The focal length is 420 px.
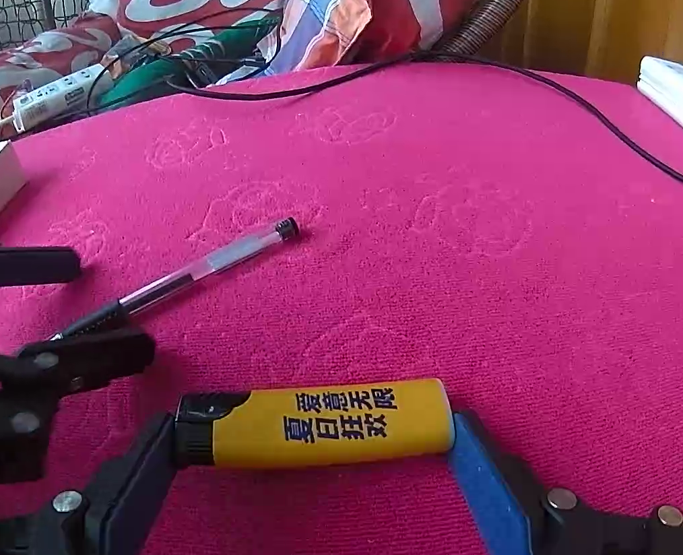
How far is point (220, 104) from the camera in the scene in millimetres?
293

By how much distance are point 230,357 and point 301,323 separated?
0.029 m

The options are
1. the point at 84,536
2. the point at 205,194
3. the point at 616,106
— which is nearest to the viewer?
the point at 84,536

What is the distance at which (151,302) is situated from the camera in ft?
0.519

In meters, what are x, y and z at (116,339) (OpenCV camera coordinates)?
(-0.075, 0.020, 0.124)

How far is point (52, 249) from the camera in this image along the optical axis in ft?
0.522

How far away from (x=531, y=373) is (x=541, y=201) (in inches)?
3.86

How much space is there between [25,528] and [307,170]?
0.201m

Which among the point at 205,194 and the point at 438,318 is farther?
the point at 205,194

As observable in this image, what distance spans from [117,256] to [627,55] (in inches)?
21.27

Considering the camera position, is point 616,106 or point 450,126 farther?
point 616,106

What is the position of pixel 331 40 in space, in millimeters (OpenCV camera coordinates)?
(-5, -200, 310)

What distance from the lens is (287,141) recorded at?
23.9 centimetres

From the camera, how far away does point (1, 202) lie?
23.4 cm

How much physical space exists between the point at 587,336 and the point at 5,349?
0.836 feet

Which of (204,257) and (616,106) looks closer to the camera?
(204,257)

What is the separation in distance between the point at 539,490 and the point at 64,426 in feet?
0.512

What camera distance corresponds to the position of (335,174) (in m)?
0.211

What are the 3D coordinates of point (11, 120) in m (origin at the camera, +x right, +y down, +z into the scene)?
(-0.379, -0.193, 0.345)

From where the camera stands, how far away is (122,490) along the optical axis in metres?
0.070

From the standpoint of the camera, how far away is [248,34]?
0.511 m

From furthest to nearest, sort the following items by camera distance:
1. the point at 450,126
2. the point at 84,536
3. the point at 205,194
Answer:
the point at 450,126, the point at 205,194, the point at 84,536

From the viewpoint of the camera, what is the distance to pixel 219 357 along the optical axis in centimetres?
14.2
